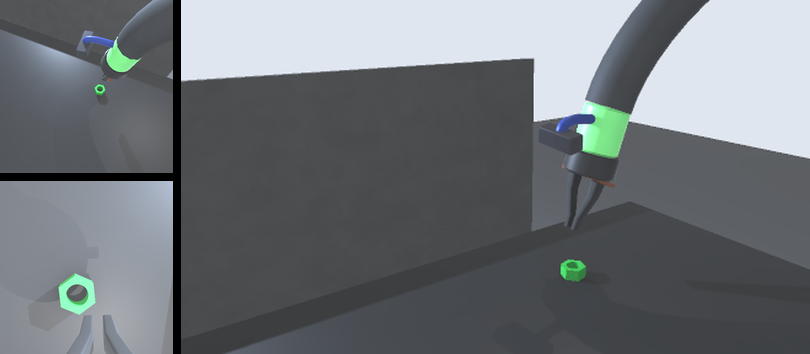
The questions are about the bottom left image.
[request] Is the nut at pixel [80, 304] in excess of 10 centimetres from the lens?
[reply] Yes.
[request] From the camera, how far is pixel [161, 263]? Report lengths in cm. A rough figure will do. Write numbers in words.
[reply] Twenty-one centimetres.
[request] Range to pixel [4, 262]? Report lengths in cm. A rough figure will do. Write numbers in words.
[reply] Twenty centimetres.
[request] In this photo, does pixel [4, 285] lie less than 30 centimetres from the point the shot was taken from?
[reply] Yes.
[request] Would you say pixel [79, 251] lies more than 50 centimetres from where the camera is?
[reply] No.
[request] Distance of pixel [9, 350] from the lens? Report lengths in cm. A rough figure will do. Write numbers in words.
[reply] Twenty-one centimetres.
